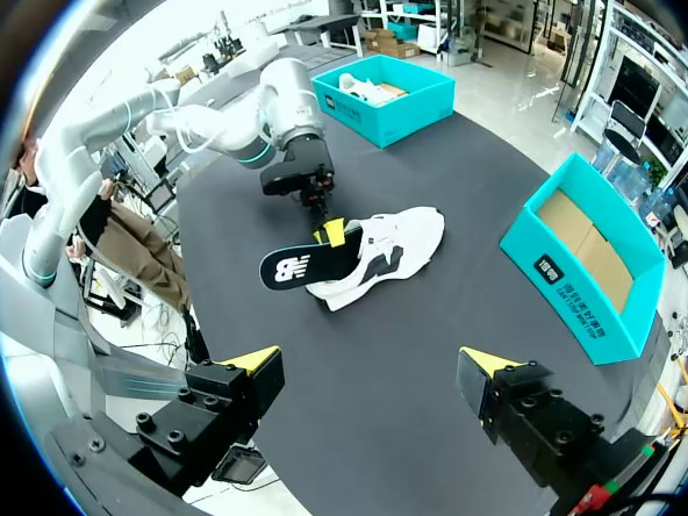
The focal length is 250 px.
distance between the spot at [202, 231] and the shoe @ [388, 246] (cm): 57.2
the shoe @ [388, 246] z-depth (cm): 40.7
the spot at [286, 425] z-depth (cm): 38.5
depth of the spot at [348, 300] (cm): 44.0
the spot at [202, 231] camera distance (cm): 65.8
